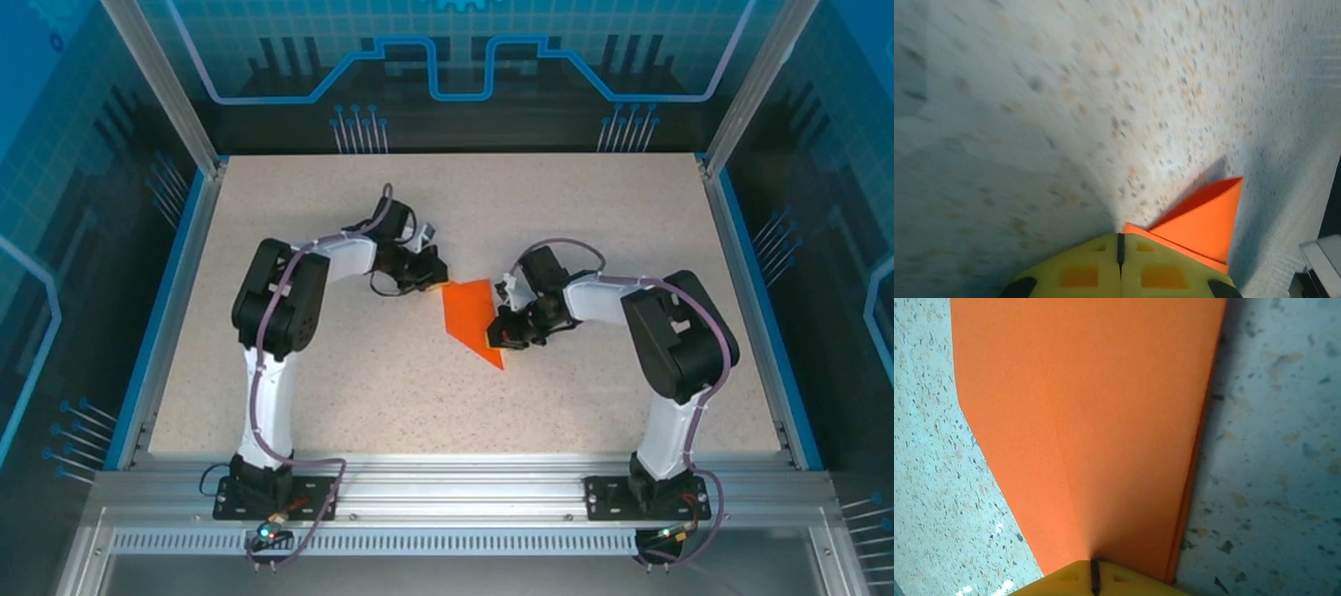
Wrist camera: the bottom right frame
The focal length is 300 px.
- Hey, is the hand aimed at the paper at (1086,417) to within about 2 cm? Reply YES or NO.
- NO
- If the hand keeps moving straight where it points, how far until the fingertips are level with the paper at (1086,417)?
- 0.6 cm
